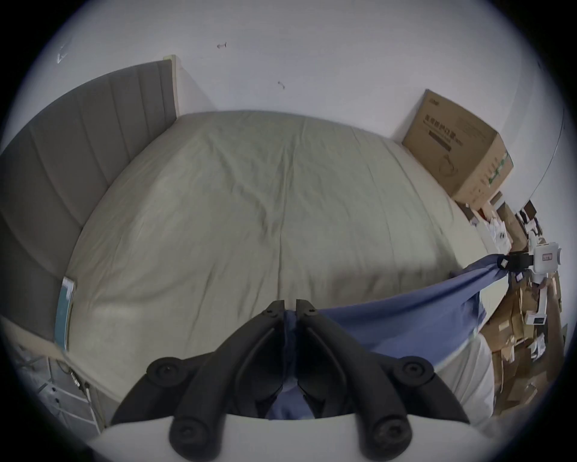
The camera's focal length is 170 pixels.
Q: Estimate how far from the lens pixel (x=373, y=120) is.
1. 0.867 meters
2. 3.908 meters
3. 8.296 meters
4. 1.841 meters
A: 1.
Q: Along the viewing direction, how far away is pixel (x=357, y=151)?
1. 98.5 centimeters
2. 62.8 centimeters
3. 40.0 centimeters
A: 2.
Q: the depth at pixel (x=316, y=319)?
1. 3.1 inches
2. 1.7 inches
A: 1.
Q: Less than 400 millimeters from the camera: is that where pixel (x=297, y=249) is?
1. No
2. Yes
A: 2.
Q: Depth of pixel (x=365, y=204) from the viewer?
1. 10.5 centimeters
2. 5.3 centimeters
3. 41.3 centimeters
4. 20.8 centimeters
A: 3.
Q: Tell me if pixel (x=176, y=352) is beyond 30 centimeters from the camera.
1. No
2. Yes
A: 1.
